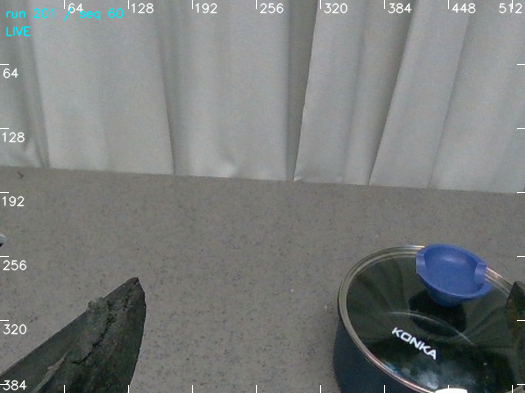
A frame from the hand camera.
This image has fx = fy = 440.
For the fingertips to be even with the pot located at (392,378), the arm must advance 134 mm.
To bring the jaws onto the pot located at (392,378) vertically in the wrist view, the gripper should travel 191 mm down.
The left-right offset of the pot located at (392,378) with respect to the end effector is 70 mm right.
